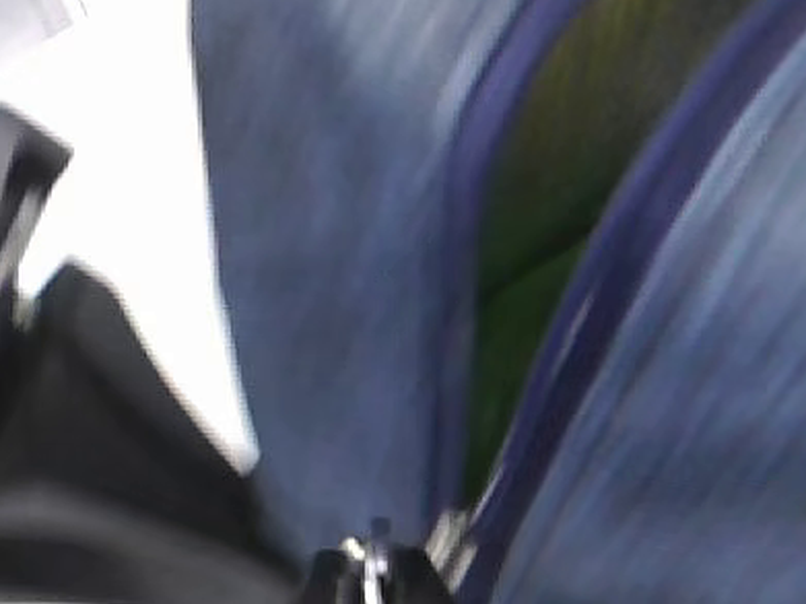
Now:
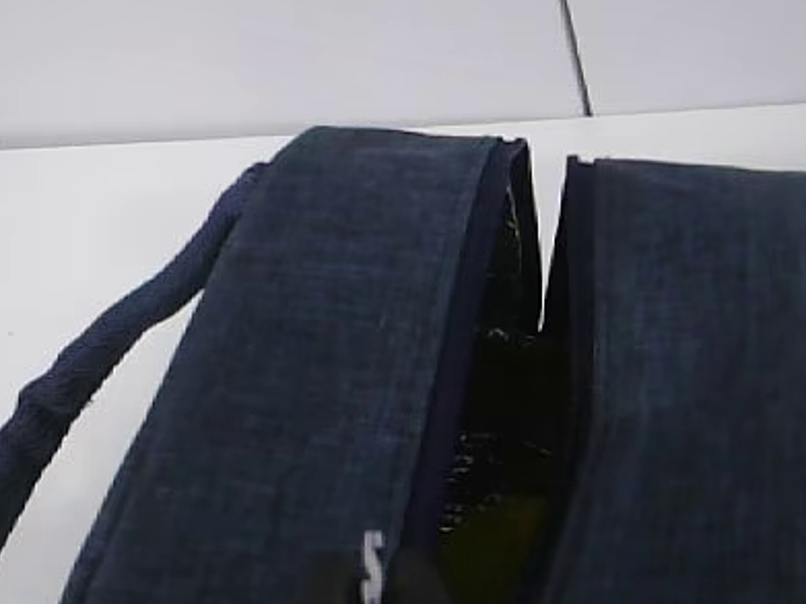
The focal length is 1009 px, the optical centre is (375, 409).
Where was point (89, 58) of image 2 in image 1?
out of view
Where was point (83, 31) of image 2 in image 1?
out of view
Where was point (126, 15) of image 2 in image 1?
out of view
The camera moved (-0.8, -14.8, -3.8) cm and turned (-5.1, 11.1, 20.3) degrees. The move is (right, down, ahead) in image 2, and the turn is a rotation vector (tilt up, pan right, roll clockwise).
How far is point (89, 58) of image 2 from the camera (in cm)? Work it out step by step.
In image 1: out of view, so can't triangulate
Estimated depth ≈ 56.3 cm
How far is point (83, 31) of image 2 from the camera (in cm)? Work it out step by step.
In image 1: out of view, so can't triangulate
Estimated depth ≈ 54.6 cm
